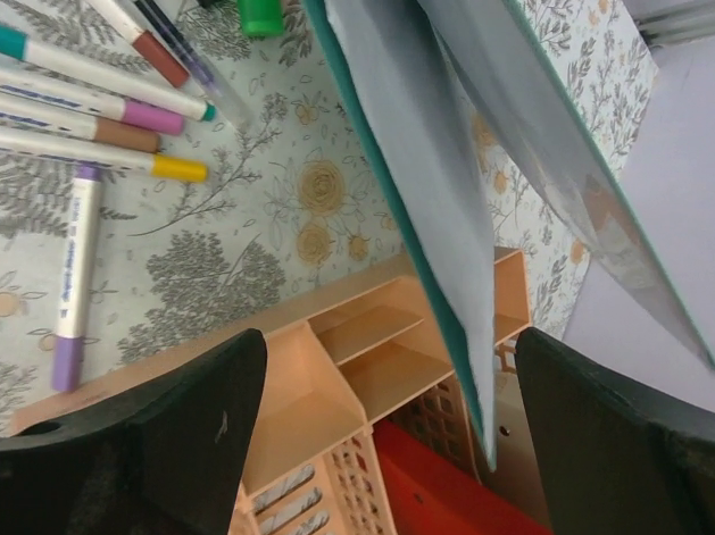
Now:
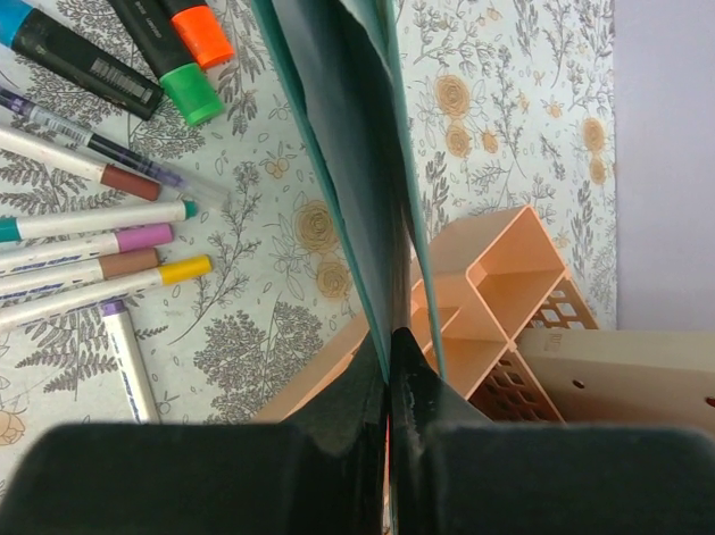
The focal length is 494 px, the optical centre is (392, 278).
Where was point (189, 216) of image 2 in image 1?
[205, 119]
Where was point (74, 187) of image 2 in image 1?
[102, 36]
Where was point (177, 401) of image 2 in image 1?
[113, 296]
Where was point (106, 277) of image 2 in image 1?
[96, 139]
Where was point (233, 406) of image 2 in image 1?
[167, 324]
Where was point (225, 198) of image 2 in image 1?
[246, 118]
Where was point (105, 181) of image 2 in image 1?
[137, 44]
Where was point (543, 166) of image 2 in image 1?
[536, 226]
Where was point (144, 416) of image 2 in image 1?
[74, 296]
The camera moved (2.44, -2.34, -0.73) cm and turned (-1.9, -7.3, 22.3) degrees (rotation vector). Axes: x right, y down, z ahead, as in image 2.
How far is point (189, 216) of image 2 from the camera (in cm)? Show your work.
In image 1: (205, 119)
Lens distortion: small
Without the rotation = (205, 119) rotated by (1.9, 7.3, -22.3) degrees = (224, 177)
Disparity in y = 177 - 216 = -39 px
Pixels from centre = 177 - 278 = -101 px
Depth = (focal length · move down - pixels from centre · move ahead) / disparity = (494 · (-2.34) - (-101) · (-0.73)) / (-39) = (-1155.96 - 73.73) / (-39) = -1229.69 / (-39) = 31.5 cm
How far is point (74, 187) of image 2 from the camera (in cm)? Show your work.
In image 1: (102, 36)
Lens distortion: small
Without the rotation = (102, 36) rotated by (1.9, 7.3, -22.3) degrees = (110, 144)
Disparity in y = 144 - 187 = -43 px
Pixels from centre = 144 - 278 = -134 px
Depth = (focal length · move down - pixels from centre · move ahead) / disparity = (494 · (-2.34) - (-134) · (-0.73)) / (-43) = (-1155.96 - 97.82) / (-43) = -1253.78 / (-43) = 29.2 cm
